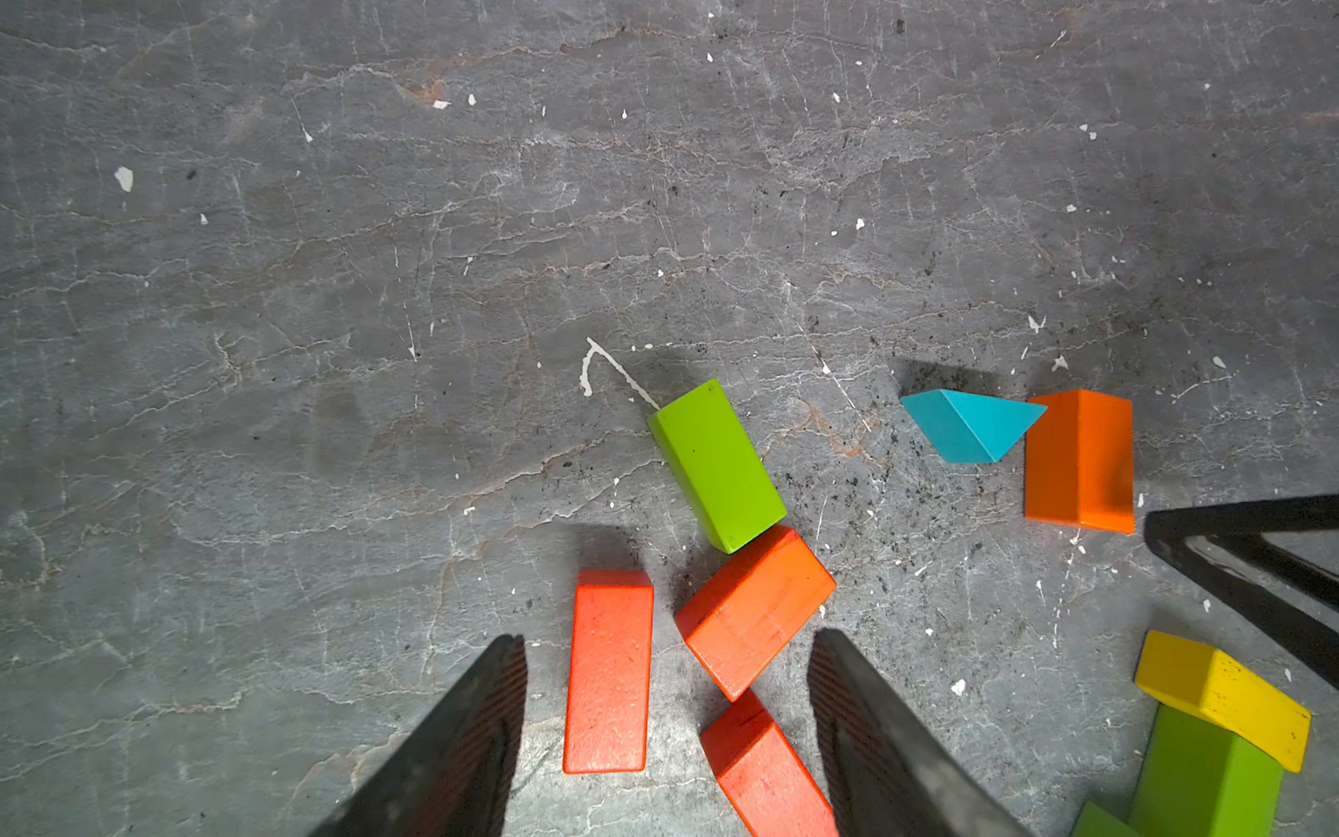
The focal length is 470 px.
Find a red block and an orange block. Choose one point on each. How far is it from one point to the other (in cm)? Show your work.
Red block: at (764, 780), depth ≈ 17.5 cm
Orange block: at (616, 594), depth ≈ 17.4 cm
Offset in the image plane ≈ 8.6 cm
Depth offset = 17.5 - 17.4 = 0.1 cm
Total distance = √(offset in the image plane² + depth offset²) = √(8.6² + 0.1²) = 8.6 cm
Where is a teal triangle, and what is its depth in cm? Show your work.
Pixel: (973, 428)
Opposite edges: (964, 463), (975, 395)
Span in pixels = √((975 - 964)² + (463 - 395)²) = 69 px
Real span ≈ 3.2 cm
Distance = focal length × real span / span in pixels = 470 × 3.2 / 69 = 21.8 cm
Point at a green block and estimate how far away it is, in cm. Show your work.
Pixel: (699, 434)
Opposite edges: (680, 398), (754, 537)
Span in pixels = √((754 - 680)² + (537 - 398)²) = 157 px
Real span ≈ 6.0 cm
Distance = focal length × real span / span in pixels = 470 × 6.0 / 157 = 18.0 cm
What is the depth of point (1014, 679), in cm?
22.6
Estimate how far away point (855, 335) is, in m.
0.238
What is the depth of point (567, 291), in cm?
21.8
